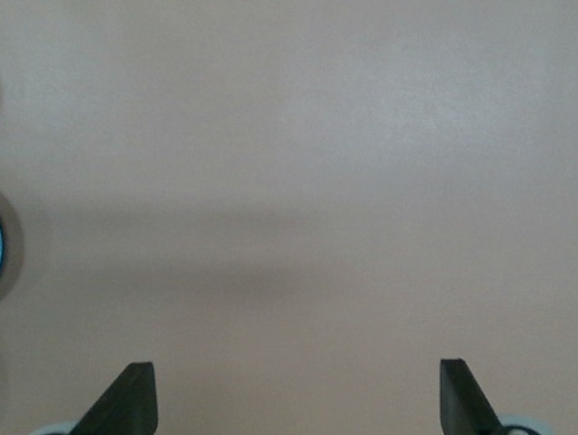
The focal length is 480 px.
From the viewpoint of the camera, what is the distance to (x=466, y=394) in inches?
4.85

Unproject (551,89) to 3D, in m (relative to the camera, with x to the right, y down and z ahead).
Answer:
(0.328, -0.160, 0.569)

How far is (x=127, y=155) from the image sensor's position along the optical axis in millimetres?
642

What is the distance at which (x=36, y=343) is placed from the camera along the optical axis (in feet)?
2.269

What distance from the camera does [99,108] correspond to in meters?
0.638

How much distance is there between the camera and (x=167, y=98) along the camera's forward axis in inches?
24.64

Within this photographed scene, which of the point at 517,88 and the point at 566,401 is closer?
the point at 517,88

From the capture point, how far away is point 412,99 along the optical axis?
59.0 centimetres

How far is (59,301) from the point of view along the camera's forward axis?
2.232 ft

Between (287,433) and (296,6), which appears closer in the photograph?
(296,6)

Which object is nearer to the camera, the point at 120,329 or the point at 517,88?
the point at 517,88

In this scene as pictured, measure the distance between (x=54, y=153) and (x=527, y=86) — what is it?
614 millimetres

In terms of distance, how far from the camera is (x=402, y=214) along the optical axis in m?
0.613

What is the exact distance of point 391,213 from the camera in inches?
24.18

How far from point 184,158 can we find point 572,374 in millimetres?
584

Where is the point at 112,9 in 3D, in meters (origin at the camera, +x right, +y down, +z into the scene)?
(-0.223, -0.265, 0.618)

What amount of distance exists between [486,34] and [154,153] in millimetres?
447

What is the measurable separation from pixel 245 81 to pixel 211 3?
4.20 inches

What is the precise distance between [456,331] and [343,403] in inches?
7.01

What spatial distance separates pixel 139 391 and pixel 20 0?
2.156 ft

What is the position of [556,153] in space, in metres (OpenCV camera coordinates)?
(0.338, -0.081, 0.580)
